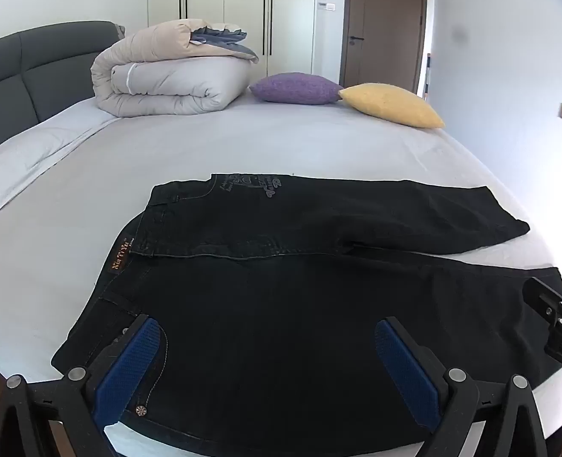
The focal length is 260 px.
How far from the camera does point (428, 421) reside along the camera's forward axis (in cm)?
6.0

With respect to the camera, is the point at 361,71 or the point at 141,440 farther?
the point at 361,71

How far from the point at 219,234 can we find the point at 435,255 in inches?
14.83

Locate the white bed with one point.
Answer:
(232, 147)

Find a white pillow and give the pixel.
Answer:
(6, 177)

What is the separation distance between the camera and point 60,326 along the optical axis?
29.9cm

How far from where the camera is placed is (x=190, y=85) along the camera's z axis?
98.7 centimetres

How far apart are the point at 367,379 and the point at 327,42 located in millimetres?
3221

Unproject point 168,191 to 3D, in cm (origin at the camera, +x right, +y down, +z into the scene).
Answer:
(-21.9, -7.4, 48.0)

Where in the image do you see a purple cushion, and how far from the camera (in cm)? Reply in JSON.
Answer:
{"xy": [296, 89], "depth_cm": 113.1}

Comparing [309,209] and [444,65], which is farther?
[444,65]

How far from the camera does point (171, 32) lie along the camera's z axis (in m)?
0.81

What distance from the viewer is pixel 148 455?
181 mm

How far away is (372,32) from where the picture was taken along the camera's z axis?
2.37 metres

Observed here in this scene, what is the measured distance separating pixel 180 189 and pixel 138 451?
445 mm

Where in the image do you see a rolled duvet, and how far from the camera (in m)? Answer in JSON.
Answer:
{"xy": [172, 74], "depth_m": 0.947}

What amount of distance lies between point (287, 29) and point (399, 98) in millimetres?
1782

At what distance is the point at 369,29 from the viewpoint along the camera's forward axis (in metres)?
2.35

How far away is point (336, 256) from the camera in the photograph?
39.1 cm

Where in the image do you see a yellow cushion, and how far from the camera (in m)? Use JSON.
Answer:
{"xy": [394, 104], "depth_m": 0.965}

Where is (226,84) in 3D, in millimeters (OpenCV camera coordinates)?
(-244, -676, 1088)

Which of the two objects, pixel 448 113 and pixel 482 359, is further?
pixel 448 113
